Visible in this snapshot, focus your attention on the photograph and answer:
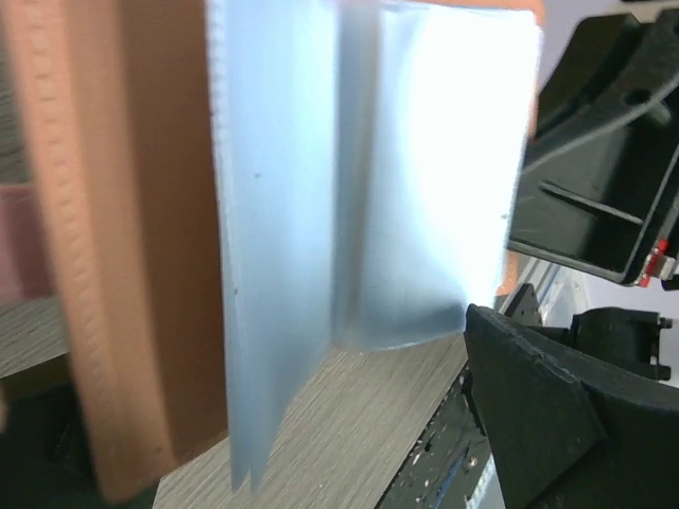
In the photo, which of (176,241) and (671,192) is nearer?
(176,241)

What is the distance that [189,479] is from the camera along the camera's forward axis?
233 millimetres

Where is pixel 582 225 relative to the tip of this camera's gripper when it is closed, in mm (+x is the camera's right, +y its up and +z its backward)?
(95, 30, -21)

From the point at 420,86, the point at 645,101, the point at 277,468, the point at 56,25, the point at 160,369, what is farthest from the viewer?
the point at 277,468

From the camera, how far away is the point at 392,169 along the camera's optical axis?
4.52 inches

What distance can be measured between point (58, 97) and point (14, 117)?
159 mm

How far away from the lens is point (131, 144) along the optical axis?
0.230 feet

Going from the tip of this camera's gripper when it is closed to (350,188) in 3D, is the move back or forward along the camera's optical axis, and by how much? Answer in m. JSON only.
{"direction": "back", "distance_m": 0.033}

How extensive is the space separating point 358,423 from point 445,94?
272mm

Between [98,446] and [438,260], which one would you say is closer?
[98,446]

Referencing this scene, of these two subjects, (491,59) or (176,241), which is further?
(491,59)

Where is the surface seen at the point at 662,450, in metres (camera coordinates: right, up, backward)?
(0.042, -0.026, -0.060)

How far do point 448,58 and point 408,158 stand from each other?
0.083 feet

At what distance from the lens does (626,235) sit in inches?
6.61

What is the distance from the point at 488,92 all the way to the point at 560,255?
0.258ft

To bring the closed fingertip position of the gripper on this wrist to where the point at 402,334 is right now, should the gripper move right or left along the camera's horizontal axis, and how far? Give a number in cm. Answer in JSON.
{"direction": "right", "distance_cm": 2.2}

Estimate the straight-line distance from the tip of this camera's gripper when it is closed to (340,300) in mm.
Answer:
25

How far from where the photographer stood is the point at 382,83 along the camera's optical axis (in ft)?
0.35

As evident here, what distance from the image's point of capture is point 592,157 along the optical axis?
0.537 feet

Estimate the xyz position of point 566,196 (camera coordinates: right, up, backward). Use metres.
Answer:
(0.080, 0.020, -0.162)

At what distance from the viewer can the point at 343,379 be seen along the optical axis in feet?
1.06

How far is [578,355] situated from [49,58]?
4.28 inches

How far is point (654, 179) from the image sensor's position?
164mm

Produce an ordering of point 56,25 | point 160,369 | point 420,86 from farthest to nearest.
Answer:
point 420,86 > point 160,369 > point 56,25

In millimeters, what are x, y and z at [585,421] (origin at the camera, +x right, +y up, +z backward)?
(42, -29, -78)

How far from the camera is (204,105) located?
7.8cm

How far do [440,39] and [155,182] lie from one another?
0.245 feet
